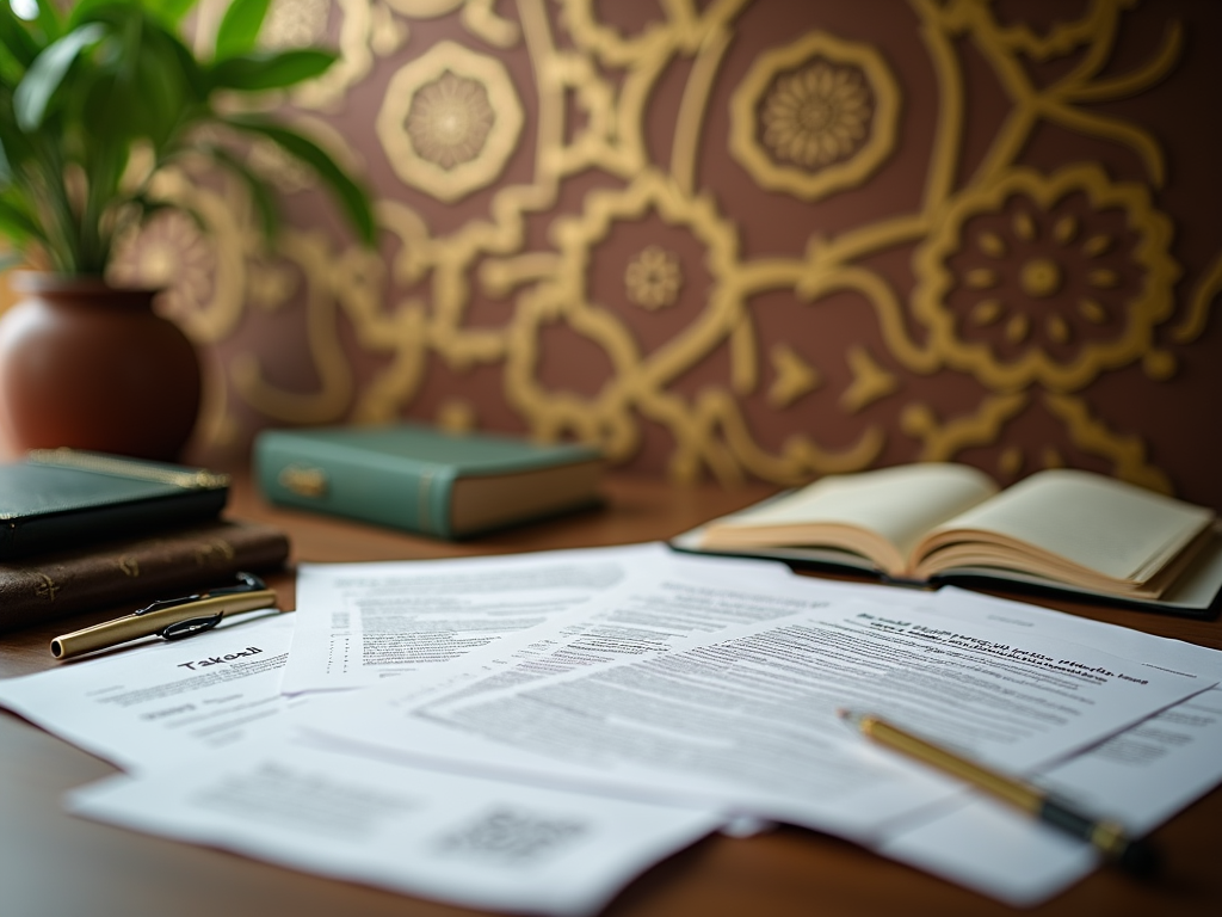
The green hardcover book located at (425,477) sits 78.3 cm from the camera.
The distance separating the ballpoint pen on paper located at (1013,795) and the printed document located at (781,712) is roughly 8.7 cm.
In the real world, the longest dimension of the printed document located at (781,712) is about 29.2 cm.
